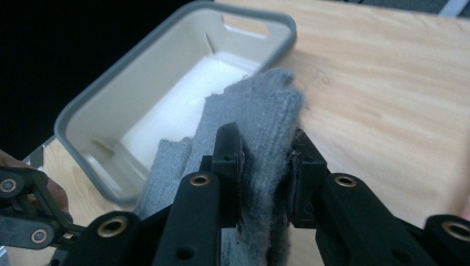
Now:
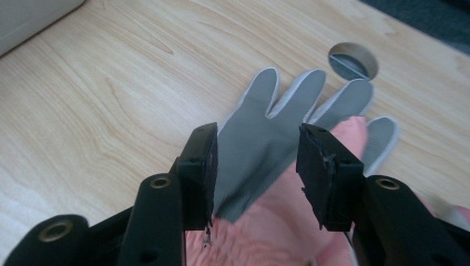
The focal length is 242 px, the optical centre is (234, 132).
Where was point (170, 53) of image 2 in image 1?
[379, 117]
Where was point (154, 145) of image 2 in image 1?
[403, 197]
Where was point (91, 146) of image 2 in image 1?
hidden
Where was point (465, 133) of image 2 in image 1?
out of view
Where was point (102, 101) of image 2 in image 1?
[339, 162]
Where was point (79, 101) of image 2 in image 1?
hidden
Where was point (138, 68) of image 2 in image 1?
[357, 132]
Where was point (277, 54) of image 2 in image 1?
out of view
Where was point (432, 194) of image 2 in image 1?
out of view
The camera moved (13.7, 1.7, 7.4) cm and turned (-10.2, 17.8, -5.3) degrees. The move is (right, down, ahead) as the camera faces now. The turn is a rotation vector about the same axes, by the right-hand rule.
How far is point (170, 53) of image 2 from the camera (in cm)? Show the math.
Same point in image 1: (379, 117)
Lens distortion: small
With the camera's turn undone = (379, 117) rotated by (10.2, -17.8, 5.3) degrees = (295, 86)
Parallax in x = 295 - 170 = 125 px
Pixels from centre = 295 - 234 = 61 px
Depth = (focal length * move right - pixels from centre * move ahead) / parallax = (242 * 13.7 - 61 * 7.4) / 125 = (3315.4 - 451.4) / 125 = 2864 / 125 = 22.9 cm
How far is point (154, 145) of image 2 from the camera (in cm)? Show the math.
Same point in image 1: (403, 197)
Lens distortion: small
With the camera's turn undone = (403, 197) rotated by (10.2, -17.8, 5.3) degrees = (302, 156)
Parallax in x = 302 - 154 = 148 px
Pixels from centre = 302 - 234 = 68 px
Depth = (focal length * move right - pixels from centre * move ahead) / parallax = (242 * 13.7 - 68 * 7.4) / 148 = (3315.4 - 503.2) / 148 = 2812.2 / 148 = 19.0 cm
